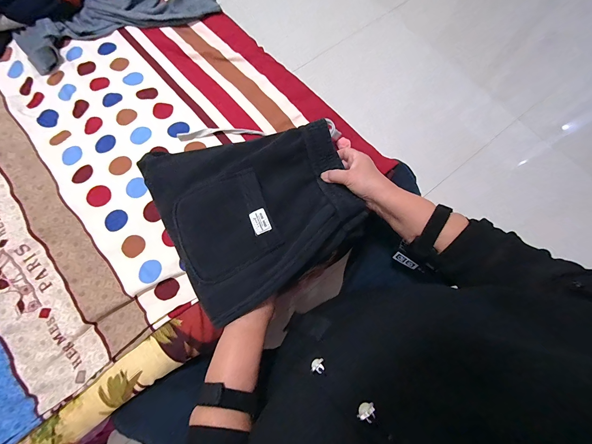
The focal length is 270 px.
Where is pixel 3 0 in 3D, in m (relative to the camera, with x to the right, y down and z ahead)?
(-0.634, -0.481, 0.584)

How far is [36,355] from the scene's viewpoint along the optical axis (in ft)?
1.45

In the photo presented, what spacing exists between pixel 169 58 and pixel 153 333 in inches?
22.32

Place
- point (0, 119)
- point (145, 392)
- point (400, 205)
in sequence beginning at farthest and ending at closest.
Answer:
point (0, 119) > point (145, 392) > point (400, 205)

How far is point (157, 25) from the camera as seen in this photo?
0.63 m

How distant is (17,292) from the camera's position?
1.534 ft

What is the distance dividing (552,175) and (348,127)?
1214 mm

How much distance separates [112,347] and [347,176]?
0.46 m

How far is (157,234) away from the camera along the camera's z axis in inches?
19.38

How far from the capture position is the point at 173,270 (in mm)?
477

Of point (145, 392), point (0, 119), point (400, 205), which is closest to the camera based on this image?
point (400, 205)

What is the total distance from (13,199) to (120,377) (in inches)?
15.50

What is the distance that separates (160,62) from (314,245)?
0.55 meters

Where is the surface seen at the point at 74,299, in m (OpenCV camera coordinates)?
(-0.370, 0.128, 0.462)

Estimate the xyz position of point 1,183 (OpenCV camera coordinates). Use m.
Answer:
(-0.571, -0.076, 0.532)

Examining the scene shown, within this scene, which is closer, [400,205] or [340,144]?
[400,205]

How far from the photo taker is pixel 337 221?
15.87 inches

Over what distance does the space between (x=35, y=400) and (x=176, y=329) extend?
22.4 cm

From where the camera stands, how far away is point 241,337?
380 mm

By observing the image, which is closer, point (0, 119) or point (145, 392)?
point (145, 392)

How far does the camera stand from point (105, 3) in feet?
2.11

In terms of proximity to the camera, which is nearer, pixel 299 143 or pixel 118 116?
pixel 299 143

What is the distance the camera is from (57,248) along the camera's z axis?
1.596 feet
